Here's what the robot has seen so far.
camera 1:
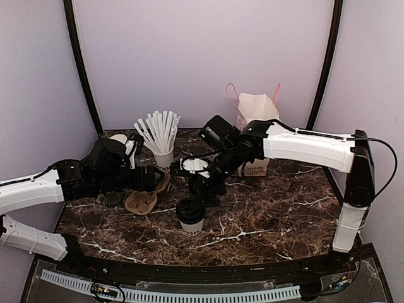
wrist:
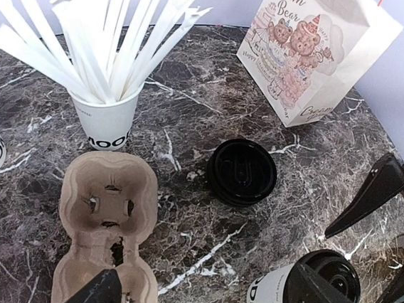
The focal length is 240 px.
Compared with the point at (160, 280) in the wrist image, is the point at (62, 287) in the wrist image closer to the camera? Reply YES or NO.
YES
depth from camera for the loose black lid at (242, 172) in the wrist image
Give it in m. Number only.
0.322
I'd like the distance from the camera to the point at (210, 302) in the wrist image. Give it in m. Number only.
0.251
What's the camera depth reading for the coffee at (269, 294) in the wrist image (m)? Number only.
0.208
